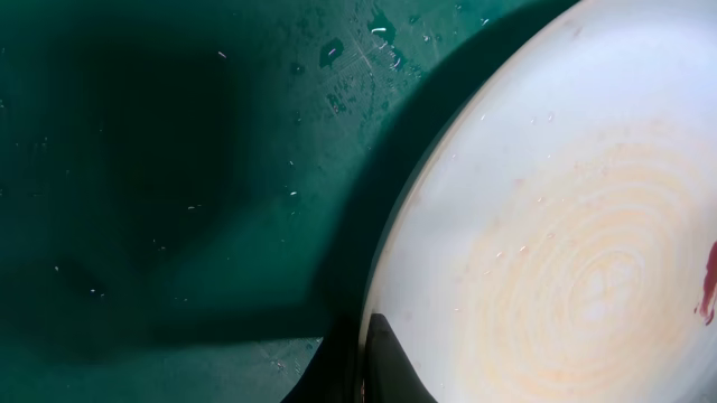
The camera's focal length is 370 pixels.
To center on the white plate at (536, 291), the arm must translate right.
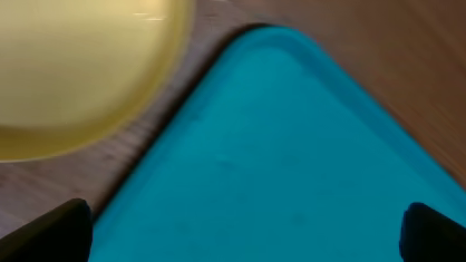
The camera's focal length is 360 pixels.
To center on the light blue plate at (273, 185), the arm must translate right.
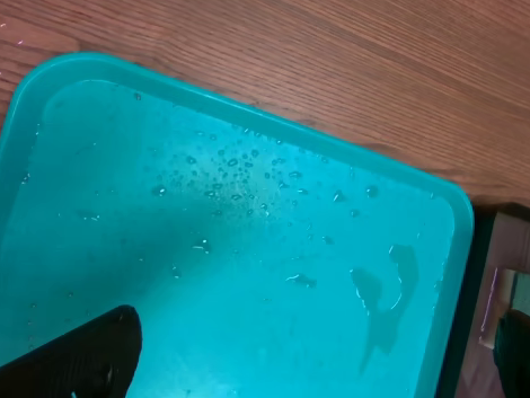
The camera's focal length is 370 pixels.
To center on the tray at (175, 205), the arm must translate left.
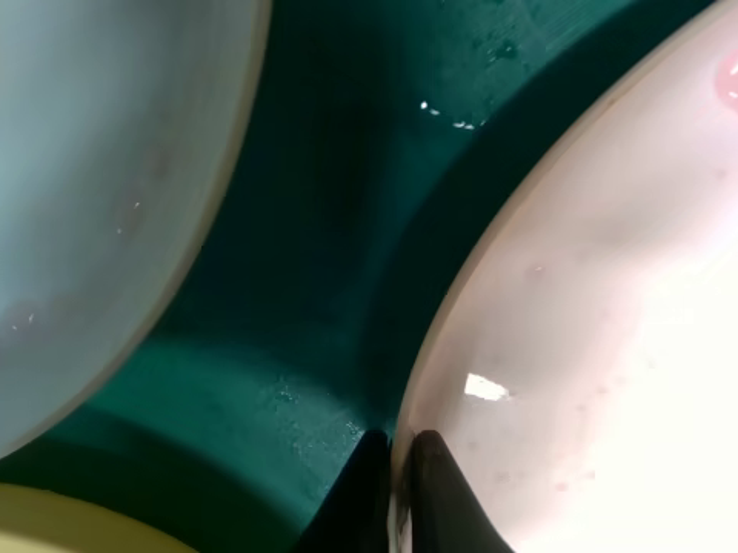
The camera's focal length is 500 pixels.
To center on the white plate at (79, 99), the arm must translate left.
